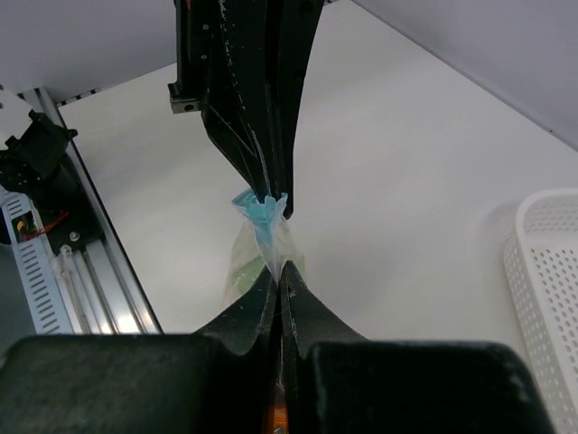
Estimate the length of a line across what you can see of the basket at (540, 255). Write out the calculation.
Real span ~ 23.3 cm
Opposite edges: (540, 192), (540, 391)
Apparent span = 391 - 192 = 199 px
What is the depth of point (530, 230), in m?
0.483
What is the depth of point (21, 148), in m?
0.412
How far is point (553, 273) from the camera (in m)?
0.469
